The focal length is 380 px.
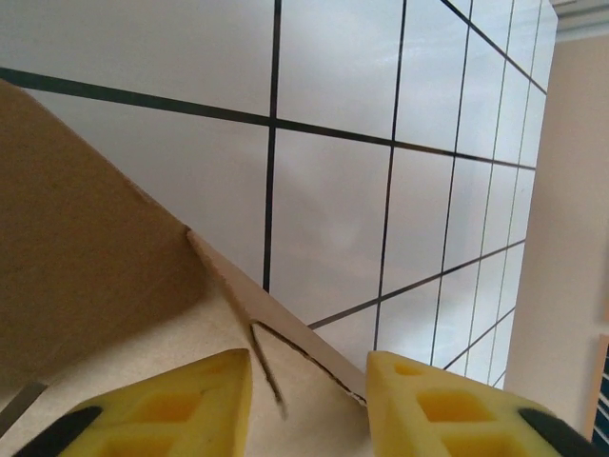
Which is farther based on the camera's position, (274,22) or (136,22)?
(274,22)

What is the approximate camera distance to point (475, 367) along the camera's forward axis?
17.29 inches

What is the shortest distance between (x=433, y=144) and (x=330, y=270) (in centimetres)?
13.5

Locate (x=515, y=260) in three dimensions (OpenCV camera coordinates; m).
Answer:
(0.287, 0.040, 0.504)

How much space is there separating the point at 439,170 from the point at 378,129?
0.092 metres

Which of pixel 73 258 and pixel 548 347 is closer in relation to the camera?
pixel 73 258

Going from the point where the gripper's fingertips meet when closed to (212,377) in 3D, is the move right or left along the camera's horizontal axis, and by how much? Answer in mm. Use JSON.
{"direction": "left", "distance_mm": 20}

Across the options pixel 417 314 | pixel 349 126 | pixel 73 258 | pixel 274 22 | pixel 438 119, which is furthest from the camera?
pixel 417 314

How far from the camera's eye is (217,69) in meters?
0.136

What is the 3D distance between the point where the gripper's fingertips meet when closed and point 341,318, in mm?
127

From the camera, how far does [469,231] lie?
1.166 ft

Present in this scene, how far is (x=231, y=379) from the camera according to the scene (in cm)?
7.6

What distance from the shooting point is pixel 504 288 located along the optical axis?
0.487 meters

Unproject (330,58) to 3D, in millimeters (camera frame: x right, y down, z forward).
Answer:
(13, -82, 179)

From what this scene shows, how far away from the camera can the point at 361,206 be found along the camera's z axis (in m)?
0.215

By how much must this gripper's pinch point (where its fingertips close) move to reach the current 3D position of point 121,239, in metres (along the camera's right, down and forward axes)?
(-0.051, -0.032, 0.008)

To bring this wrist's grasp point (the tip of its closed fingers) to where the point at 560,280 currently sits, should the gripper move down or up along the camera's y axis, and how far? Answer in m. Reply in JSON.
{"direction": "down", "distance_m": 0.039}

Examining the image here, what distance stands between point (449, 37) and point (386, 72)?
0.297ft

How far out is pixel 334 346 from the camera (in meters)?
0.216

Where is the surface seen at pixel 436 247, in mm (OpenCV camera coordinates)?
(108, 13, 303)

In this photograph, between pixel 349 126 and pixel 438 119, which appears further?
pixel 438 119

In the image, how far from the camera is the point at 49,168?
3.61 inches

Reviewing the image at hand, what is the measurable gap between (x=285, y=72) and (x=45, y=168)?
0.102 m

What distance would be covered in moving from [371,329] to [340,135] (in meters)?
0.128

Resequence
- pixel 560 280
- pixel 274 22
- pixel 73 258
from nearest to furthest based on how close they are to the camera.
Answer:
pixel 73 258 < pixel 274 22 < pixel 560 280

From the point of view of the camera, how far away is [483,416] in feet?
0.214

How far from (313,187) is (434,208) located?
14.4 centimetres
